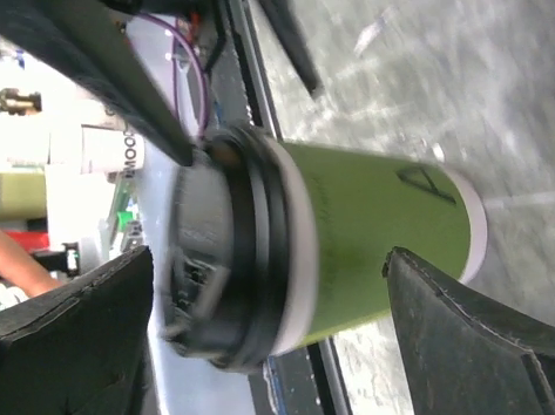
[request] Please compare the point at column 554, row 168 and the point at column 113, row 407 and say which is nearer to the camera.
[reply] the point at column 113, row 407
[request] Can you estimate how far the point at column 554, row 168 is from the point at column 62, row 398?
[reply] about 174 millimeters
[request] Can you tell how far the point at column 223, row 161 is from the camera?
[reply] about 144 millimeters
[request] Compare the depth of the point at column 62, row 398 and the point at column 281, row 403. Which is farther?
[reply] the point at column 281, row 403
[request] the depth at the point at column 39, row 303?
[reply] about 98 millimeters
